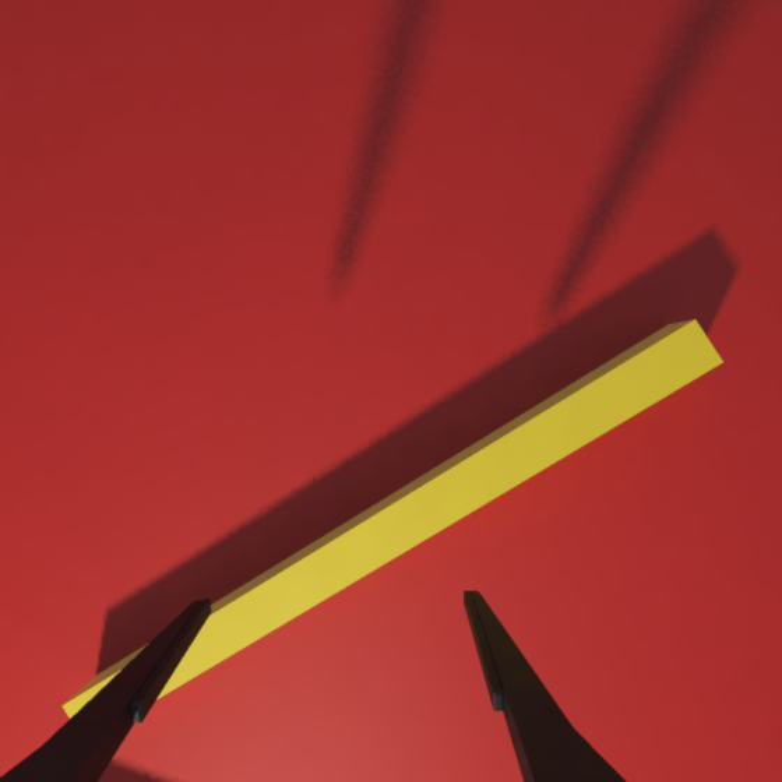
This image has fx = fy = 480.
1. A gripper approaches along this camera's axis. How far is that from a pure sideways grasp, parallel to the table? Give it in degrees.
84 deg.
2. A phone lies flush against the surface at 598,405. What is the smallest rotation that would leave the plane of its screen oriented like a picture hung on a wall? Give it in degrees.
90 deg.
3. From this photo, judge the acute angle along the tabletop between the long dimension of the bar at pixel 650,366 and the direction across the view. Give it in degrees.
33 deg.
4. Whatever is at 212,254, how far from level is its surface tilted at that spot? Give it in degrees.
0 deg.
